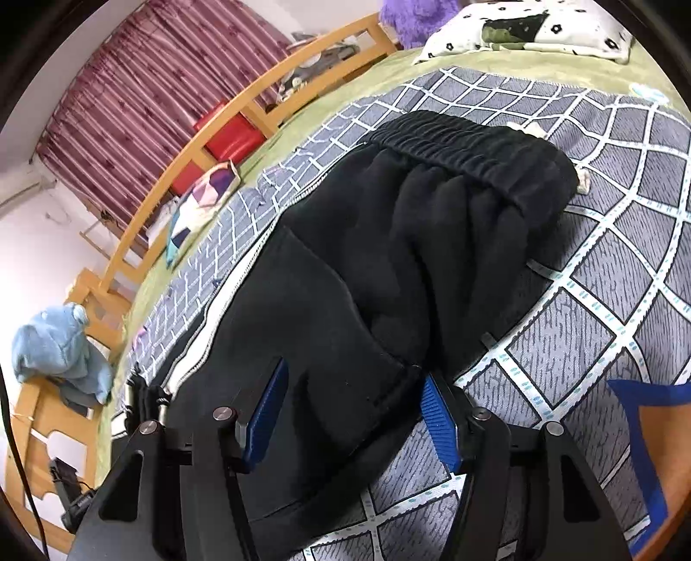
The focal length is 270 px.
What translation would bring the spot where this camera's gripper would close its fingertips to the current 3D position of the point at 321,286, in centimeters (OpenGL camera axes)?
(-1.6, 4.0, -0.7)

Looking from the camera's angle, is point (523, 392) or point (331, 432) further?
point (331, 432)

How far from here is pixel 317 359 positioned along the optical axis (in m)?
0.124

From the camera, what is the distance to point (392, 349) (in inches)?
4.06

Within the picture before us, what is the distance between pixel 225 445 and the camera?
6.1 cm

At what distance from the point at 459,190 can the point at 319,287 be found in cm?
8.2

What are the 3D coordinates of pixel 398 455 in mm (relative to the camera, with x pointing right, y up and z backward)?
(21, -69, -98)

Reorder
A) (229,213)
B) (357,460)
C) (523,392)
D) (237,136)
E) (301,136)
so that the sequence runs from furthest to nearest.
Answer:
(237,136) > (301,136) > (229,213) > (357,460) > (523,392)

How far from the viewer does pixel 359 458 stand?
0.336 ft

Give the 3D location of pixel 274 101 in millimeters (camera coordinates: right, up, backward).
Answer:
(-519, 1339, -1447)

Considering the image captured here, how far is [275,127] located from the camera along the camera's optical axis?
87.8cm

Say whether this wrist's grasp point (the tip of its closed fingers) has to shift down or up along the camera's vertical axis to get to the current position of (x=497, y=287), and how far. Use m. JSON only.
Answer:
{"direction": "up", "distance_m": 0.039}

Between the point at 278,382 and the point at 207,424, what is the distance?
1.41 inches

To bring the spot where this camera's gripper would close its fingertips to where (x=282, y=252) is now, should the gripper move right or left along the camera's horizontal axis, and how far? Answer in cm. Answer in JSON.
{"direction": "left", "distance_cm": 4.3}

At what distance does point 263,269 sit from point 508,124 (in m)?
0.231

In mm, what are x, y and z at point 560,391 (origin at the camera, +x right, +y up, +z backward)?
(76, -35, -69)

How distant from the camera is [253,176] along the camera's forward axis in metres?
0.665

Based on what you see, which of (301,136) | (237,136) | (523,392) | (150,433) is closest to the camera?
(150,433)

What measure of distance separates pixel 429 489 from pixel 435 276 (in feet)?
0.275

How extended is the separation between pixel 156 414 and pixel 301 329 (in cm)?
23.5

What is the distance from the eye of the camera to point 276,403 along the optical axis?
0.092 meters

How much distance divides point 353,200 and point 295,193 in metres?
0.244

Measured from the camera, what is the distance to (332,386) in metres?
0.114

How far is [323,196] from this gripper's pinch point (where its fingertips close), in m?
0.092

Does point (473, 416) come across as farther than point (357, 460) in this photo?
No

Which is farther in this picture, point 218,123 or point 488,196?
point 218,123

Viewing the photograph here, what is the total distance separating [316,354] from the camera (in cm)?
12.5
